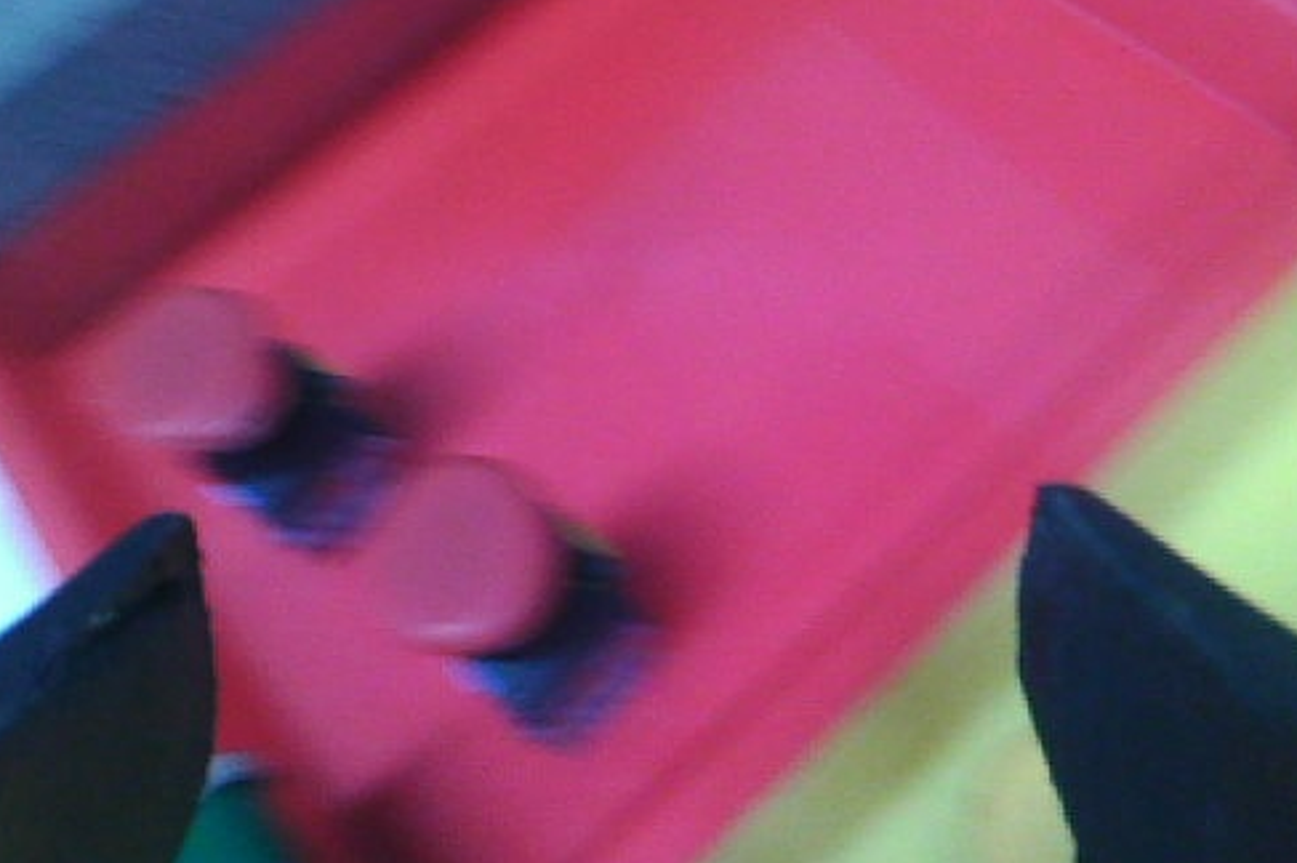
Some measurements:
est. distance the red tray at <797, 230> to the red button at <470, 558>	14.5 cm
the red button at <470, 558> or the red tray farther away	The red tray
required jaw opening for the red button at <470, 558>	3.7 cm
